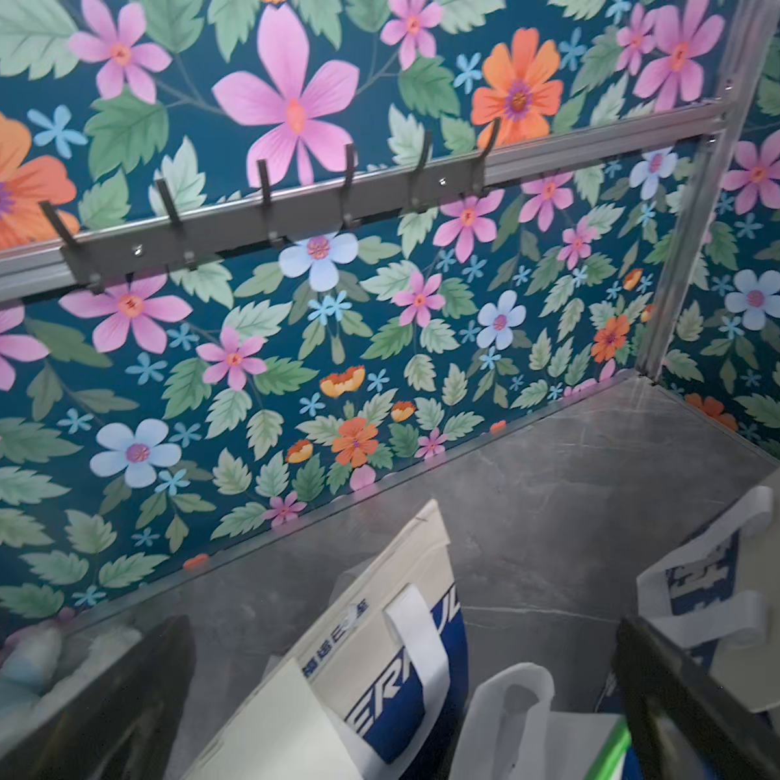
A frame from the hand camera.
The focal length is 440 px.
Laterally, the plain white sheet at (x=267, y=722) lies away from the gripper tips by 77 mm to the left.
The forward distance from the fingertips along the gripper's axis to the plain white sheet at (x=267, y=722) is 71 mm.
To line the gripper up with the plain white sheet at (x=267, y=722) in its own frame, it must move 163 mm down.
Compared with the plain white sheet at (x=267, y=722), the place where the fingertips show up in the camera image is higher.
